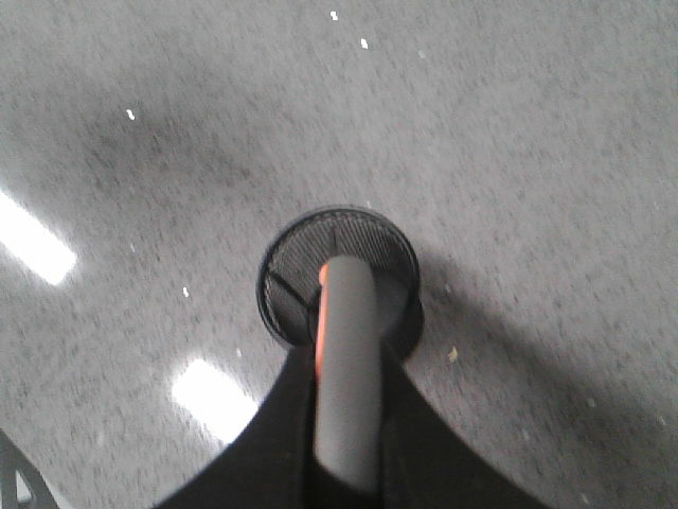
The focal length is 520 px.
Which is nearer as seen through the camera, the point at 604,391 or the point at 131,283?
the point at 604,391

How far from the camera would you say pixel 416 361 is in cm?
34.7

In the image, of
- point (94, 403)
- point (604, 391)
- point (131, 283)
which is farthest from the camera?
point (131, 283)

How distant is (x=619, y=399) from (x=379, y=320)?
0.498ft

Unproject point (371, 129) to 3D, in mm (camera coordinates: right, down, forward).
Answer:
(23, -92, 422)

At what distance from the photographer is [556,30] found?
424mm

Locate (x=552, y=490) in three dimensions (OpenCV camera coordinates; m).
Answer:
(0.122, 0.144, 0.305)

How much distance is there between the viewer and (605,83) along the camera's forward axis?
0.396 meters

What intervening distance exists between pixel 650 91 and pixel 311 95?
0.857 feet

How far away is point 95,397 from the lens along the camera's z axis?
381mm

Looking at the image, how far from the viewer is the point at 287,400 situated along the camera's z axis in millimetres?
88

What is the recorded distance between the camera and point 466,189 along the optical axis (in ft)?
1.267

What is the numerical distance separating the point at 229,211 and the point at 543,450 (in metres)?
0.280

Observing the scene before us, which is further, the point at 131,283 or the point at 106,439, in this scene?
the point at 131,283

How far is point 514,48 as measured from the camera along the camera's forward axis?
16.72 inches

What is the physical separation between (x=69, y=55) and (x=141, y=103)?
0.371ft

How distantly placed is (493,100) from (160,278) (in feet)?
0.972

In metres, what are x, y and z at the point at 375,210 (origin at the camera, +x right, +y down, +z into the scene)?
(0.025, -0.025, 0.393)

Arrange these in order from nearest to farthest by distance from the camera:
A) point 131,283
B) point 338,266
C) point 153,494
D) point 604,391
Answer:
point 338,266 → point 604,391 → point 153,494 → point 131,283

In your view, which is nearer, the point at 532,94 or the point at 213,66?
the point at 532,94

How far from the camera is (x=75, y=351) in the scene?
15.65 inches

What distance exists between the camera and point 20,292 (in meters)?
0.427

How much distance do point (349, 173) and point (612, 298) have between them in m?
0.206
